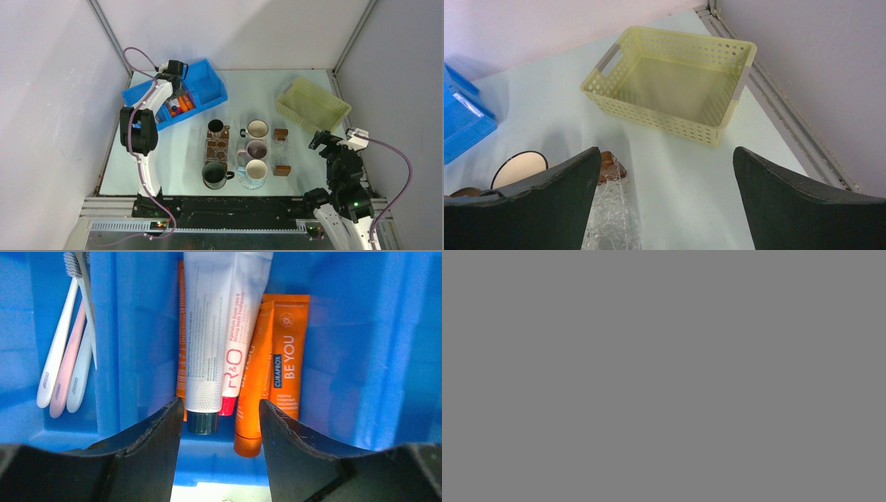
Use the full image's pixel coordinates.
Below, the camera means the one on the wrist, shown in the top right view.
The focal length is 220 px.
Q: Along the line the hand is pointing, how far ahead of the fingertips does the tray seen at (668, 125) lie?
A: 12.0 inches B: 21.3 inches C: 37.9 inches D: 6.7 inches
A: D
